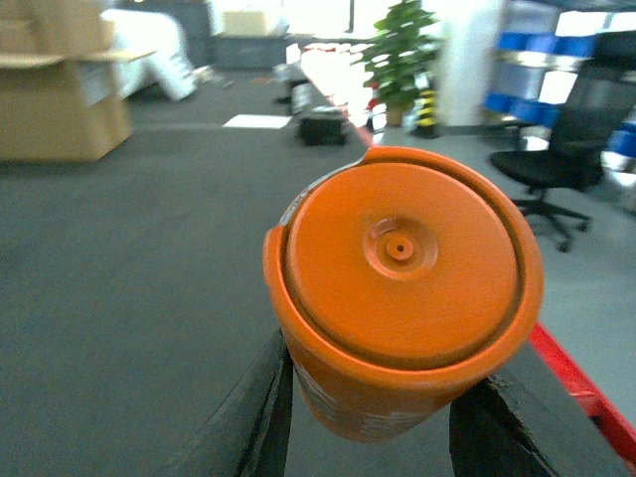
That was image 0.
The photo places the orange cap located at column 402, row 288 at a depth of 2.6 inches.
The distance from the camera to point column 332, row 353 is 2.4 inches.
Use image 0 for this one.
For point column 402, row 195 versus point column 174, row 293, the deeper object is point column 174, row 293.
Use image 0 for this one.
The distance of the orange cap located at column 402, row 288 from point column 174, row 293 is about 22.0 inches.
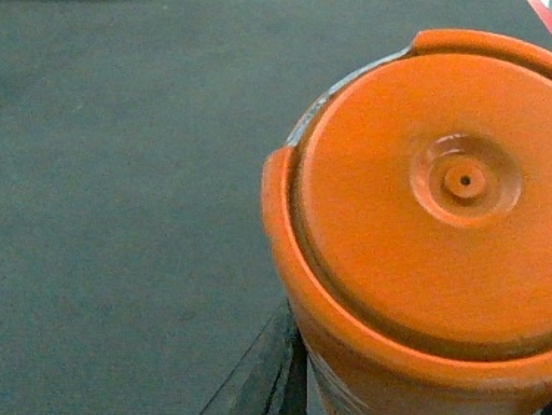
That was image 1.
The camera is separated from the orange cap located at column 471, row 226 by 2.5 inches.
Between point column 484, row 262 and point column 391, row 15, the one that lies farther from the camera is point column 391, row 15.
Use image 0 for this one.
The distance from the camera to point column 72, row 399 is 16.1 inches.
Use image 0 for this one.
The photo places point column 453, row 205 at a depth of 2.7 inches.
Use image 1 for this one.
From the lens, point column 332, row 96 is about 2.8 inches away.
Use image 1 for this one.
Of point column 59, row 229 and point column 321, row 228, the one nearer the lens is point column 321, row 228.
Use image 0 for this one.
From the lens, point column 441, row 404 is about 2.9 inches away.
